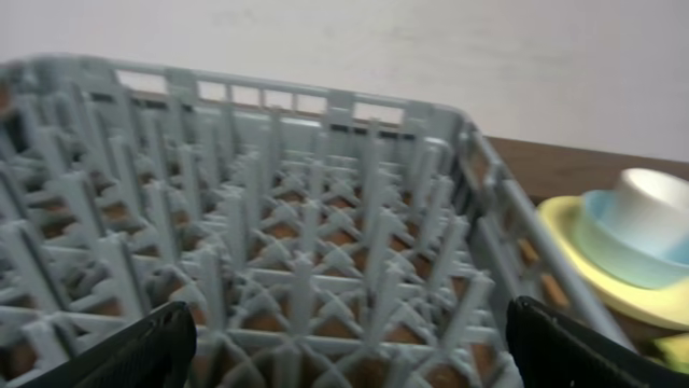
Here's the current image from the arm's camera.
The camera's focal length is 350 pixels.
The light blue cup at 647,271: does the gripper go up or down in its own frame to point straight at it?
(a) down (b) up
a
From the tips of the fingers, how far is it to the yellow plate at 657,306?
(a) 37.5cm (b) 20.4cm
a
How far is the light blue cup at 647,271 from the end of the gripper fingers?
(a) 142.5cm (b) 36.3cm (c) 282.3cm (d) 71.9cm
b
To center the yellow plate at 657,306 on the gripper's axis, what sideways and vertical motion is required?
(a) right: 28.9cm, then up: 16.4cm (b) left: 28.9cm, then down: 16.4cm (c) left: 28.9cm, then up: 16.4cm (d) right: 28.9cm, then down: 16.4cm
d
